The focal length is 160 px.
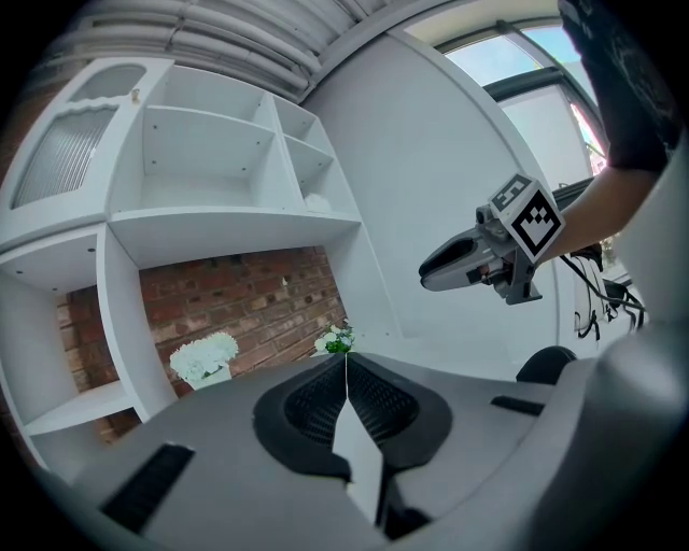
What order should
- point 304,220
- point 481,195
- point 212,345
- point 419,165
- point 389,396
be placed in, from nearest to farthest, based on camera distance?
point 389,396 < point 212,345 < point 304,220 < point 481,195 < point 419,165

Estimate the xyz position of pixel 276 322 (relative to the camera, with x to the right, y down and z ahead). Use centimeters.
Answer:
(-26.7, 18.2, 59.0)

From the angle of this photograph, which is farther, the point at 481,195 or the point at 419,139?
the point at 419,139

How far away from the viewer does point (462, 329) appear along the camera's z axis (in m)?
0.518

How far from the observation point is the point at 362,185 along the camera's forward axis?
25.97 inches

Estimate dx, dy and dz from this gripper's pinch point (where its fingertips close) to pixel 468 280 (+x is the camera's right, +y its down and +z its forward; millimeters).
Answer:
(150, -47, 68)

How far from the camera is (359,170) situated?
68.5 cm

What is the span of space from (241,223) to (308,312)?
493 mm

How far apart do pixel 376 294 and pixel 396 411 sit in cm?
61.2

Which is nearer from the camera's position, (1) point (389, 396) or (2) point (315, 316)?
(1) point (389, 396)

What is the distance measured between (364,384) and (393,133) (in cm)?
93.8

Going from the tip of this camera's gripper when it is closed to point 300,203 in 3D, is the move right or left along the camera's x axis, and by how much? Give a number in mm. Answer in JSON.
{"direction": "left", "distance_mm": 127}

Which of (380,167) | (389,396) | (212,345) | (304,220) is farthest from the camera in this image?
(380,167)

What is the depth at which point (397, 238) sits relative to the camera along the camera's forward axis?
0.603m

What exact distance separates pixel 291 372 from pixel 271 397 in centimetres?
2.2

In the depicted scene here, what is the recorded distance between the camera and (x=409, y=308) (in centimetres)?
61.1

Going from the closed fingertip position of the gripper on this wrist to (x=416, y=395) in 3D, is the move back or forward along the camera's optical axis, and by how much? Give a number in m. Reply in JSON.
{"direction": "back", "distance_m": 0.059}

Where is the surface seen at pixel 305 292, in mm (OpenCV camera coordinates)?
(-184, 77, 736)

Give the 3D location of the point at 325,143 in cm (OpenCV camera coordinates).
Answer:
(-9.1, -61.9, 63.5)

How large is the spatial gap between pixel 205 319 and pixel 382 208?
74.7 cm

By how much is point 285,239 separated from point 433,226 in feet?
1.736

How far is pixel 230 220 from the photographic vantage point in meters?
0.289

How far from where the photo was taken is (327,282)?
860 millimetres

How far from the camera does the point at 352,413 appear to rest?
0.311 m

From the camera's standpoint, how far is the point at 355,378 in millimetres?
90

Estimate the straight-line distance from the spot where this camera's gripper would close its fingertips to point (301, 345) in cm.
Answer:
61.7

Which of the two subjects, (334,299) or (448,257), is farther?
(334,299)
